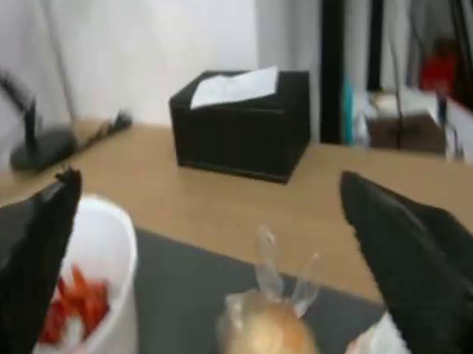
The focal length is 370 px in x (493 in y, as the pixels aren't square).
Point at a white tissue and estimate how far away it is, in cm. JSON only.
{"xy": [216, 90], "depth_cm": 58.6}
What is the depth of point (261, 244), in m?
0.442
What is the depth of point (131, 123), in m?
0.857
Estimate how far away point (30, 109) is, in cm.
78.7
